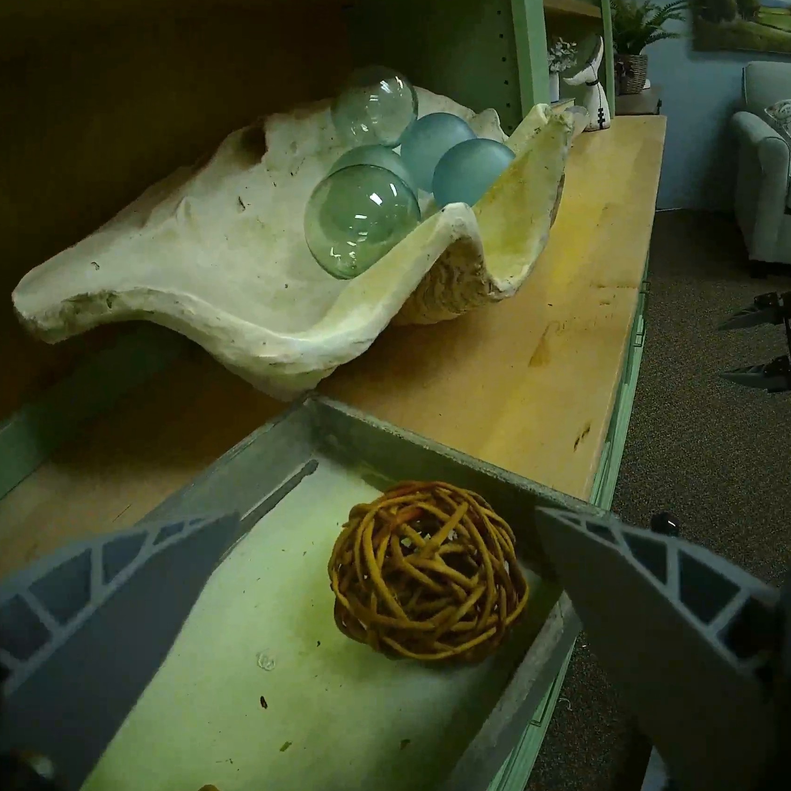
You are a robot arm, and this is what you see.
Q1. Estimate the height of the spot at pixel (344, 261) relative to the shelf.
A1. Approx. 0.083 metres.

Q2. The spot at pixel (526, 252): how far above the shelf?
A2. Approx. 0.084 metres.

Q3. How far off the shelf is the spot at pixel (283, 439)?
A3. Approx. 0.034 metres.

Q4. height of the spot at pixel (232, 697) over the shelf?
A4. Approx. 0.000 metres.

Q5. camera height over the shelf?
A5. Approx. 0.222 metres.

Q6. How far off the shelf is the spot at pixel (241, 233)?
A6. Approx. 0.120 metres.

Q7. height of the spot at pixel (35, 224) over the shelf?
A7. Approx. 0.187 metres.

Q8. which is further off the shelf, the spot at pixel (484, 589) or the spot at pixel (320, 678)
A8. The spot at pixel (484, 589).

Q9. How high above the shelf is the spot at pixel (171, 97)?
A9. Approx. 0.255 metres.

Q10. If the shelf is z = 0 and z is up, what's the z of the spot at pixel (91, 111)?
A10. Approx. 0.264 metres.

